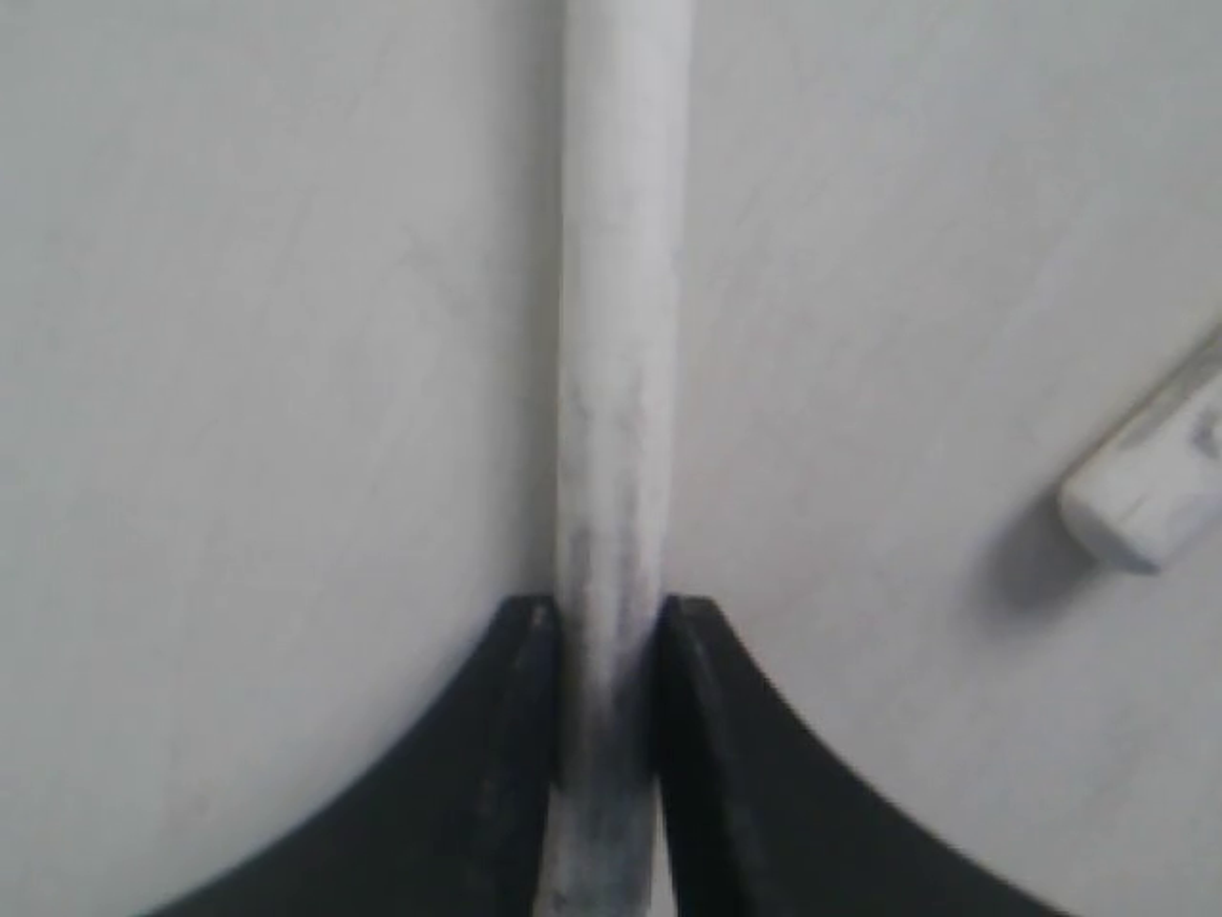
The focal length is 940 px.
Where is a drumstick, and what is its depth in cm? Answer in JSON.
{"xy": [625, 46], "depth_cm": 10.9}
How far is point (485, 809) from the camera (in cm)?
7.1
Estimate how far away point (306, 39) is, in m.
0.114
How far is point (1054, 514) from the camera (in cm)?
12.4
